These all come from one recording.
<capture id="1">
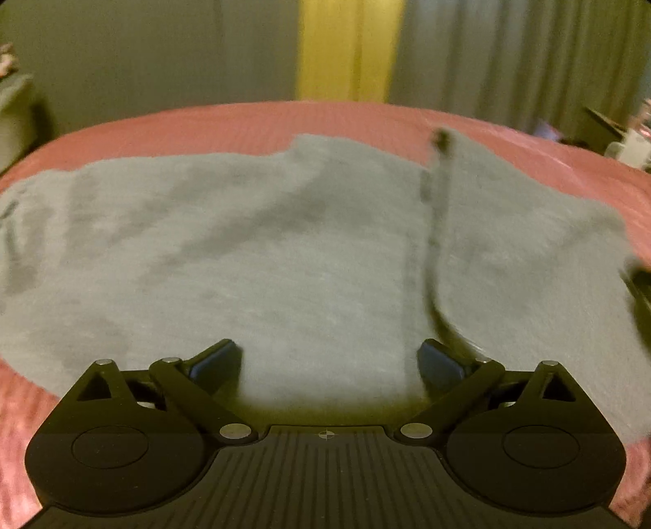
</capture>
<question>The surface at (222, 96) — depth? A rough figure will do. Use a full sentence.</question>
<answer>The surface at (222, 96) lies at roughly 100 cm from the camera.</answer>
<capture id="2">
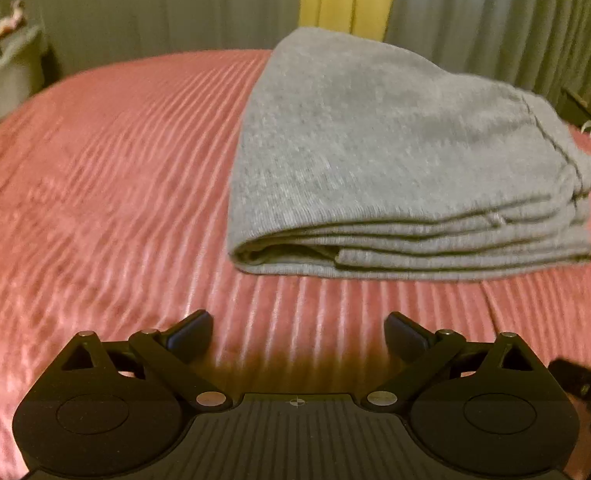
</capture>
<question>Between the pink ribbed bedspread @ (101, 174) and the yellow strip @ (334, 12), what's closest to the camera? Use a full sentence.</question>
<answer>Of the pink ribbed bedspread @ (101, 174) and the yellow strip @ (334, 12), the shallower in depth is the pink ribbed bedspread.</answer>
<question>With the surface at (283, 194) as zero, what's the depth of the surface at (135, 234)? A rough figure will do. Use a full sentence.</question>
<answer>The depth gap between the surface at (283, 194) and the farther surface at (135, 234) is 3 cm.</answer>
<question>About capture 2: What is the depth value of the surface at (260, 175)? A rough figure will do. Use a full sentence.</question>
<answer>The surface at (260, 175) appears at a camera distance of 16 cm.</answer>
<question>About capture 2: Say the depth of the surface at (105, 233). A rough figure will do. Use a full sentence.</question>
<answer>The surface at (105, 233) lies at roughly 18 cm from the camera.</answer>
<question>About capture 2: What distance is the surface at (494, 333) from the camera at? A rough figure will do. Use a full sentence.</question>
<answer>The distance from the camera to the surface at (494, 333) is 14 cm.</answer>
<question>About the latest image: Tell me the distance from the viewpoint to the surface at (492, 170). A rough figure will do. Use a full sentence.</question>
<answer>Measured from the camera, the surface at (492, 170) is 18 cm away.</answer>
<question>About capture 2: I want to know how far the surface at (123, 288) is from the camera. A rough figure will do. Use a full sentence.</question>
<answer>Looking through the camera, the surface at (123, 288) is about 16 cm away.</answer>
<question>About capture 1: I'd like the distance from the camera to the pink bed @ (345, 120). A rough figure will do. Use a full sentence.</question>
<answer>Along the camera's viewing axis, the pink bed @ (345, 120) is 38 cm out.</answer>
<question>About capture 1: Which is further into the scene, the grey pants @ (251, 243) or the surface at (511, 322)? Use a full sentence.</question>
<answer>Of the grey pants @ (251, 243) and the surface at (511, 322), the more distant from the viewpoint is the grey pants @ (251, 243).</answer>
